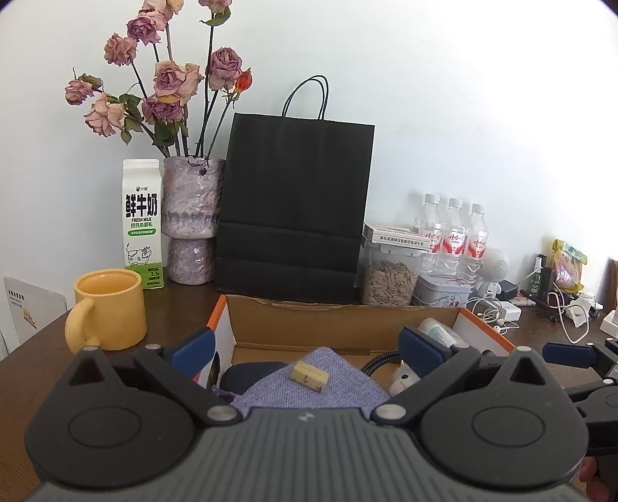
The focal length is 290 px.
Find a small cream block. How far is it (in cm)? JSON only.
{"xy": [310, 376], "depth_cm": 23.1}
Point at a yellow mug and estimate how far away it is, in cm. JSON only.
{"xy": [108, 309], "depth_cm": 26.8}
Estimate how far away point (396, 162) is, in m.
0.575
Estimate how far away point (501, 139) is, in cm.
55.7
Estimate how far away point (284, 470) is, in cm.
4.1
